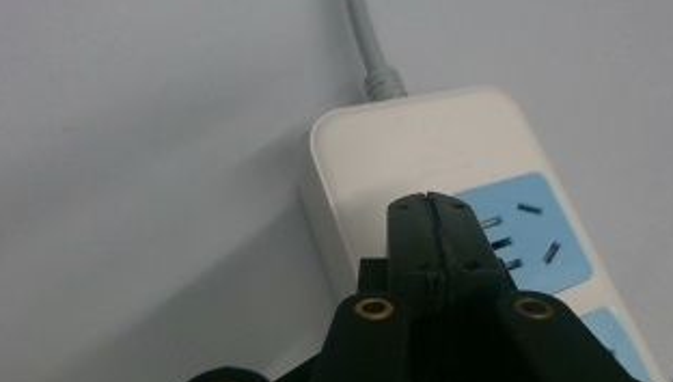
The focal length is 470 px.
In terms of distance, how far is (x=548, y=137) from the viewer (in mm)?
180

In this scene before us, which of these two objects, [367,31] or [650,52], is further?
[650,52]

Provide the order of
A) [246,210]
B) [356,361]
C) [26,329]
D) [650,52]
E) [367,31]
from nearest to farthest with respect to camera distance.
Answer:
[356,361] < [26,329] < [246,210] < [367,31] < [650,52]

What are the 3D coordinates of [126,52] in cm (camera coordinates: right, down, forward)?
(-6.7, -4.4, 15.9)

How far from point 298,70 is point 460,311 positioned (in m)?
0.12

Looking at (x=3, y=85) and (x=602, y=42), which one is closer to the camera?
(x=3, y=85)

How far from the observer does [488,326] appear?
7.3cm

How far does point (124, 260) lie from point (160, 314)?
0.71 inches

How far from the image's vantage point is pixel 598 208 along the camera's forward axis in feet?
0.56

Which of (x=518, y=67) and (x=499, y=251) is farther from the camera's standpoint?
(x=518, y=67)

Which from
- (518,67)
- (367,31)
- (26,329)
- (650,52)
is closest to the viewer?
(26,329)

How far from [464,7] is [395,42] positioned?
0.04 meters

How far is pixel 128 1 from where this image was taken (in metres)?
0.17

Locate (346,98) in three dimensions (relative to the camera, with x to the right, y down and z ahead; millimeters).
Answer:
(4, -33, 168)

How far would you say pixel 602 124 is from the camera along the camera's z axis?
0.19 meters

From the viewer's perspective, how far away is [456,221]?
0.295ft

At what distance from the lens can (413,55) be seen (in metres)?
0.18

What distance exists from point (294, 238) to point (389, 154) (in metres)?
0.04

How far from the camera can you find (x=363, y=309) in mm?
71

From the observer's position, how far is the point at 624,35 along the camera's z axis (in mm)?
217

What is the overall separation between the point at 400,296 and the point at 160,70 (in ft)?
0.39

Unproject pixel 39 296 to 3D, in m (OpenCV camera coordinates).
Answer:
(-0.074, 0.027, 0.124)
